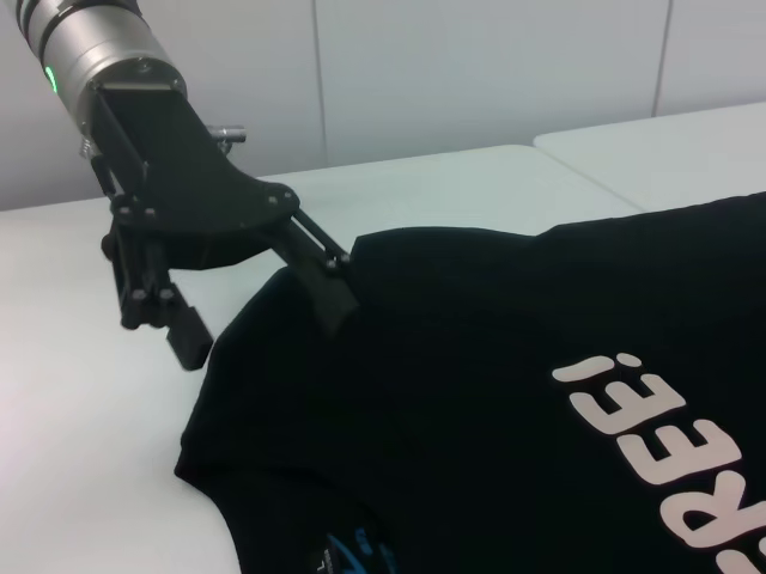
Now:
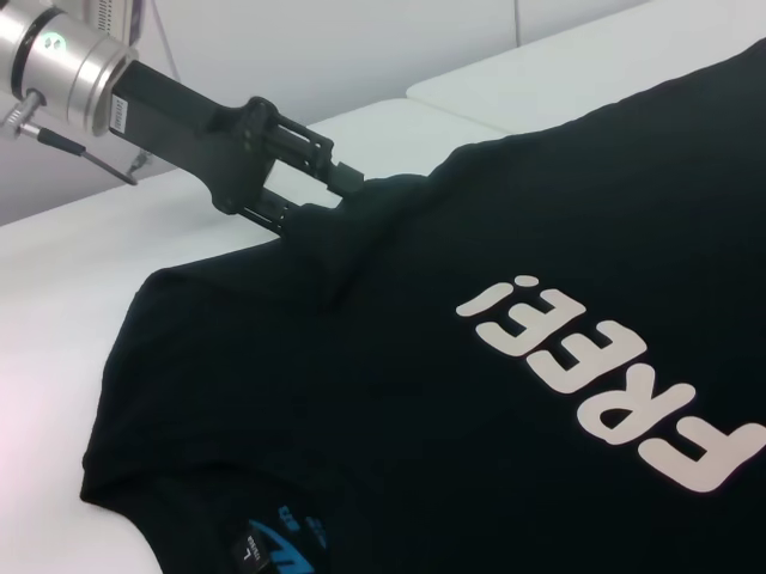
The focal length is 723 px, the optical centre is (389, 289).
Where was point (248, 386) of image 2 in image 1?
[342, 402]
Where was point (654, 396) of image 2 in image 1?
[740, 507]
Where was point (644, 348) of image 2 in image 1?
[738, 456]
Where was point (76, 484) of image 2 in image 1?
[169, 458]
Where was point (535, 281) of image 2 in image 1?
[638, 362]
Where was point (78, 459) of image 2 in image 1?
[174, 436]
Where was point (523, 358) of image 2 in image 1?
[614, 437]
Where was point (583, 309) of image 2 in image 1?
[683, 402]
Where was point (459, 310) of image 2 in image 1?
[555, 373]
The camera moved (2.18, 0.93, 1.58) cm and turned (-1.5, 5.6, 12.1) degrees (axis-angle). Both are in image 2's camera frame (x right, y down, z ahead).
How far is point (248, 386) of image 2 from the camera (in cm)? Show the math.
In image 1: (342, 402)
Lens distortion: small
With the camera's turn undone = (342, 402) rotated by (1.5, -5.6, -12.1) degrees = (294, 399)
Disparity in x = 294 - 248 = 46 px
Pixels from centre = 294 - 389 = -95 px
Depth = (focal length × move right - pixels from centre × move ahead) / disparity = (723 × 2.18 - (-95) × 1.58) / 46 = (1576.14 - (-150.1)) / 46 = 1726.24 / 46 = 37.5 cm
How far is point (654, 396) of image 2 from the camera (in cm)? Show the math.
In image 1: (740, 507)
Lens distortion: small
With the camera's turn undone = (740, 507) rotated by (1.5, -5.6, -12.1) degrees = (688, 411)
Disparity in x = 688 - 654 = 34 px
Pixels from centre = 688 - 389 = 299 px
Depth = (focal length × move right - pixels from centre × move ahead) / disparity = (723 × 2.18 - 299 × 1.58) / 34 = (1576.14 - 472.42) / 34 = 1103.72 / 34 = 32.5 cm
